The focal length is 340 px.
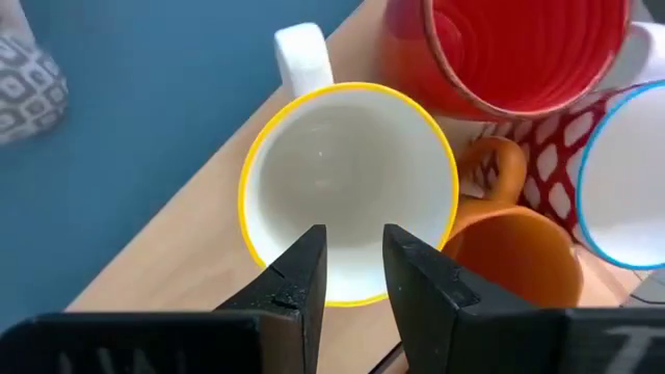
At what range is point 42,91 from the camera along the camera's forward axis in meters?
0.204

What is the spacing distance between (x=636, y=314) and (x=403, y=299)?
5.4cm

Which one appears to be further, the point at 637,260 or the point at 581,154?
the point at 637,260

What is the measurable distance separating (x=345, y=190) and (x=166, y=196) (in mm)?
150

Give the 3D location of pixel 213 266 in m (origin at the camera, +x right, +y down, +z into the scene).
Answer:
(-0.084, 0.056, 0.237)

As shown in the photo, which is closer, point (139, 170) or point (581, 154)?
point (581, 154)

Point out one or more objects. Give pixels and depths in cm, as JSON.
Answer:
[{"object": "red mug", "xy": [508, 52], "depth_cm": 18.5}, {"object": "orange mug", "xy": [515, 249], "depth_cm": 18.2}, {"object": "red-patterned mug", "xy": [614, 170], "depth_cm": 15.8}]

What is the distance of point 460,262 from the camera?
0.700ft

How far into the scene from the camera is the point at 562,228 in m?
0.155

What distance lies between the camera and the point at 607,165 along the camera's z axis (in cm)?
15.6

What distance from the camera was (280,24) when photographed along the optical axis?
0.839 ft

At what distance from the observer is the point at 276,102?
0.225 meters

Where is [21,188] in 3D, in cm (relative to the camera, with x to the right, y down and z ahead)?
(-23.0, 0.1, 24.6)

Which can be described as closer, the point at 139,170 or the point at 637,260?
the point at 637,260

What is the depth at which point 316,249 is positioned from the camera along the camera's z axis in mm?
86

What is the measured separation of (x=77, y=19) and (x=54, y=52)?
0.094 feet

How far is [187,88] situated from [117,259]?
131 mm

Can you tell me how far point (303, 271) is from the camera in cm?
7.4
